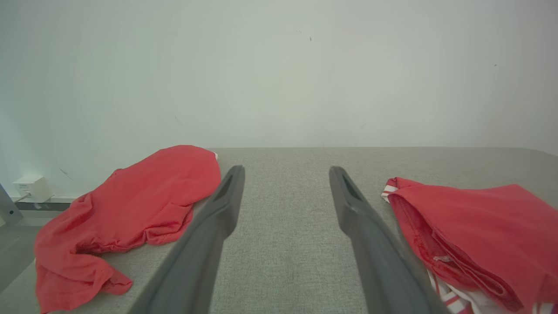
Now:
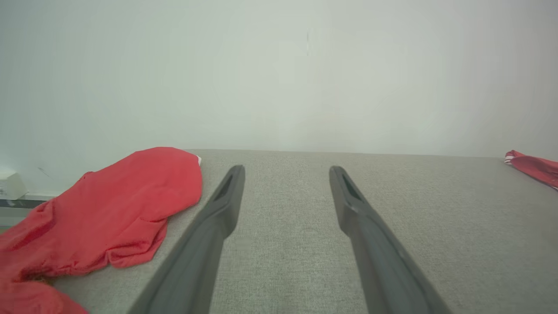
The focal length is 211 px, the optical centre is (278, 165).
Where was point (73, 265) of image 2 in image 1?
[116, 242]
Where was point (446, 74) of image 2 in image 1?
[446, 69]
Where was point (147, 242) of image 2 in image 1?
[178, 223]
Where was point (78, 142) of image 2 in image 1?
[99, 146]
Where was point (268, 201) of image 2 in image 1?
[280, 188]
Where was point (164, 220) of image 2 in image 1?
[190, 206]
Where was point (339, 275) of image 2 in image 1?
[346, 247]
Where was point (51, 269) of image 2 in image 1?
[98, 246]
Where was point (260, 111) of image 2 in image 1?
[268, 111]
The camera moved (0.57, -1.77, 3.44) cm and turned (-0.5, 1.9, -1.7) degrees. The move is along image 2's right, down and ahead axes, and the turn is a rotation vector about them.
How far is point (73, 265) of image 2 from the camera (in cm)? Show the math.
Match in image 1: (116, 242)
Lens distortion: too large to triangulate
Depth ≈ 19.9 cm
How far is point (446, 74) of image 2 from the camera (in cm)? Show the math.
Match in image 1: (446, 69)
Lens distortion: too large to triangulate
Depth ≈ 57.6 cm
